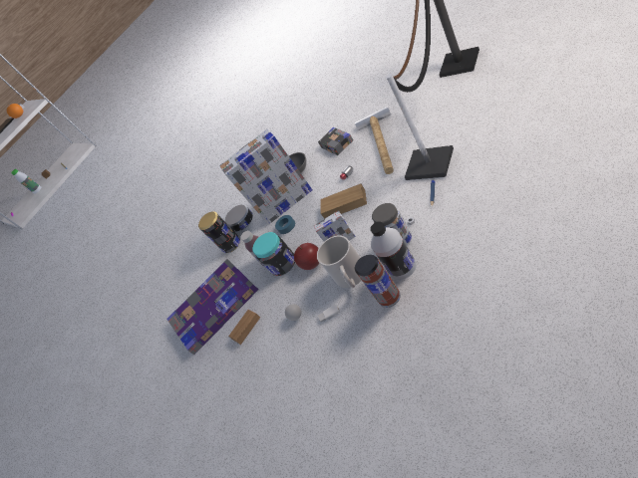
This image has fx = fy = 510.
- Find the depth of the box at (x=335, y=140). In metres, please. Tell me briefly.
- It's 1.55m away.
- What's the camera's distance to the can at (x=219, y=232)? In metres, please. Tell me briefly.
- It's 1.44m away.
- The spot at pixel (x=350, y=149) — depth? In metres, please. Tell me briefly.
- About 1.53m from the camera.
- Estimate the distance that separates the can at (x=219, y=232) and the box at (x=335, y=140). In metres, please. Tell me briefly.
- ~0.45m
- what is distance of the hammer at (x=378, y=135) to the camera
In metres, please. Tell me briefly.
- I'd estimate 1.46m.
